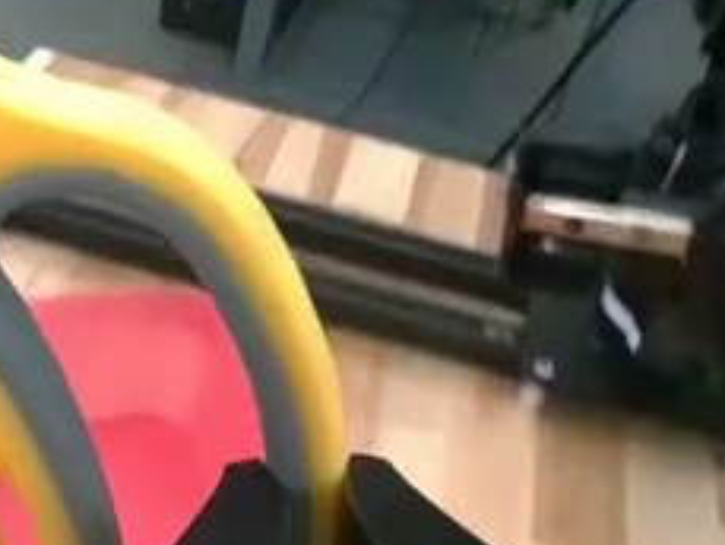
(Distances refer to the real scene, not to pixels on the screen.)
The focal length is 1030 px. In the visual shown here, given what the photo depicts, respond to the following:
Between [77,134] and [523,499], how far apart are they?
41.7cm

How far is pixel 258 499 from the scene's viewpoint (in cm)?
9.3

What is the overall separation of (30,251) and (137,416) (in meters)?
0.127

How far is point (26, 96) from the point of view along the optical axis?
87mm

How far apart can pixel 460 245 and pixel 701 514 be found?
0.188 meters

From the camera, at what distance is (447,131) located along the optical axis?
2278mm

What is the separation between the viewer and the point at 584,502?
1.585 feet

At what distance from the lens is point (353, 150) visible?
66.3 centimetres

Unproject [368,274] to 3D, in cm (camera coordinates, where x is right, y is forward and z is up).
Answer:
(0.1, 56.2, -0.1)

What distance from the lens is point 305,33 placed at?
2.479m

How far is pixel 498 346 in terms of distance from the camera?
534 millimetres

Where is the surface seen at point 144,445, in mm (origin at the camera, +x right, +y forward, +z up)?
(-96, 436, -75)

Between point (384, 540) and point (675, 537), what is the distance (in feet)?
1.410

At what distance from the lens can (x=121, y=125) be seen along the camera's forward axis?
8.9 centimetres

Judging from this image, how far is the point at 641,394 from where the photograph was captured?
519 millimetres

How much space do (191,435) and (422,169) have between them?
11.17 inches

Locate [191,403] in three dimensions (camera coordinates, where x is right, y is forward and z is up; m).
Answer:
(-0.075, 0.439, -0.057)
